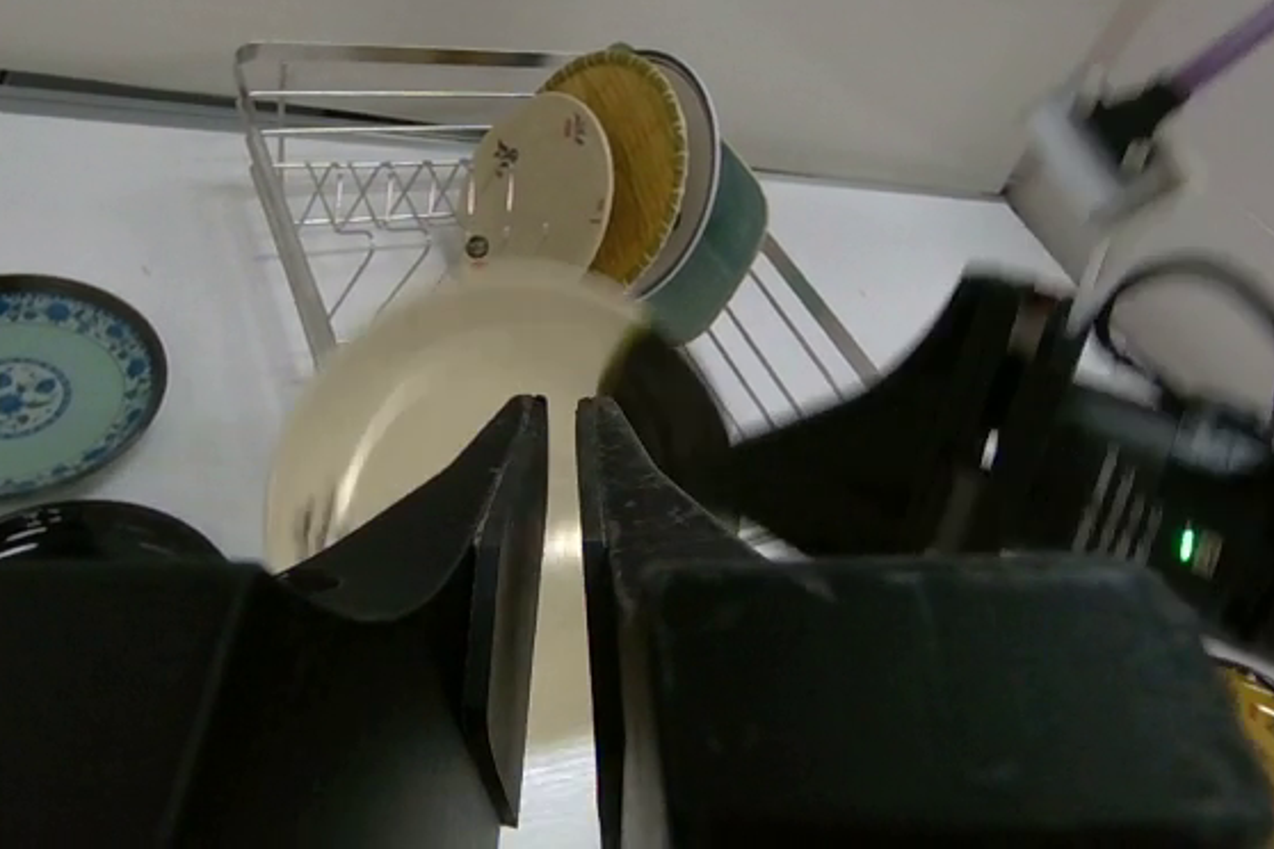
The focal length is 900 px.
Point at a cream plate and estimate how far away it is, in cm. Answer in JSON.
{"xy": [537, 204], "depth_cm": 58.6}
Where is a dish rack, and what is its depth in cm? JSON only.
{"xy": [366, 197], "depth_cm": 66.7}
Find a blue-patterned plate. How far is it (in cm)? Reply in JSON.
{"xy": [5, 386], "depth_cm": 46.7}
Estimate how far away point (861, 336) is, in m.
0.740
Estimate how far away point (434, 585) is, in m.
0.070
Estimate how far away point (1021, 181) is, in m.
1.039
